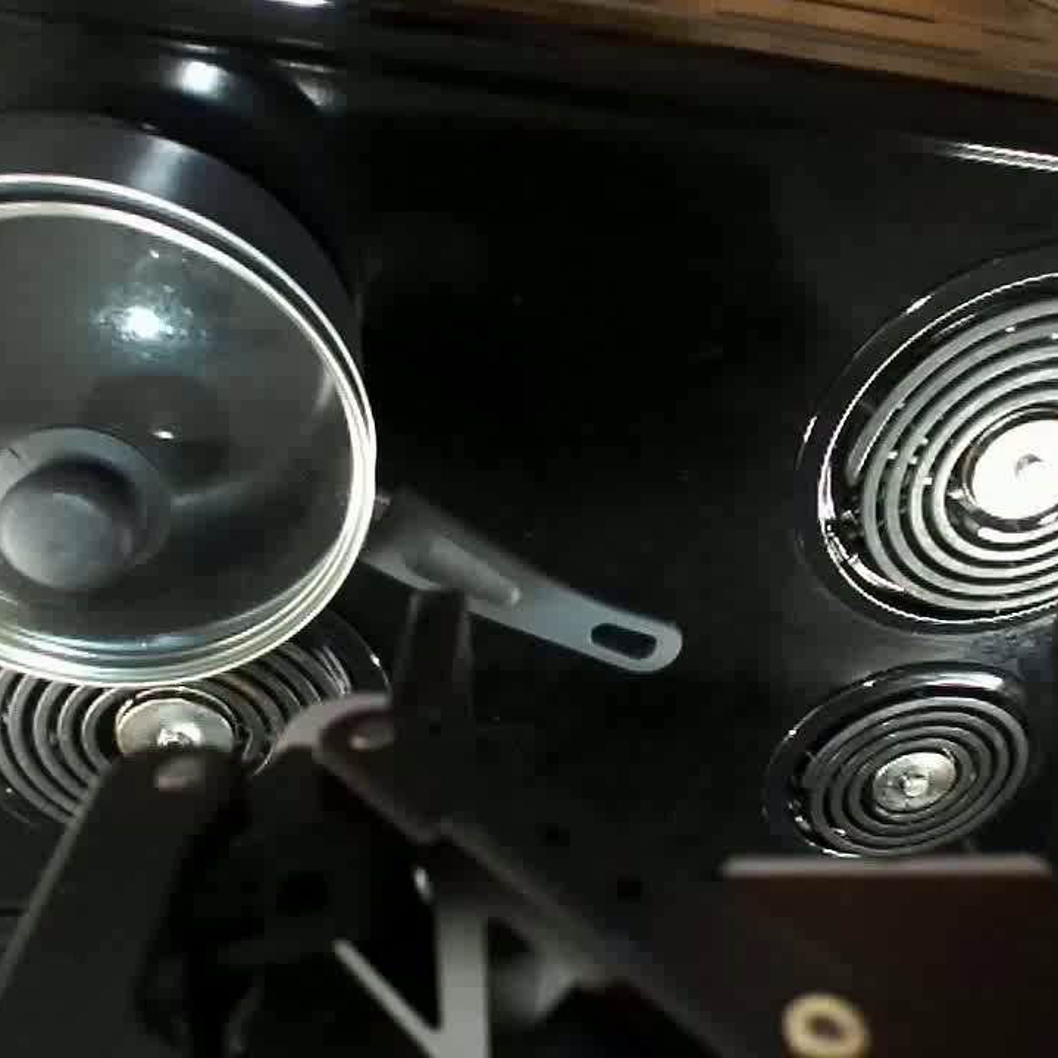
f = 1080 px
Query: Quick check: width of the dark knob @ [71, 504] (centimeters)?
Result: about 4.4 cm
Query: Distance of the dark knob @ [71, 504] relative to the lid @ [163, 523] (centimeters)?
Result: about 3.4 cm
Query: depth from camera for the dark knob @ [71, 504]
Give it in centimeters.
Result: about 33.7 cm
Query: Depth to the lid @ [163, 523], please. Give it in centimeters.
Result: about 36.6 cm
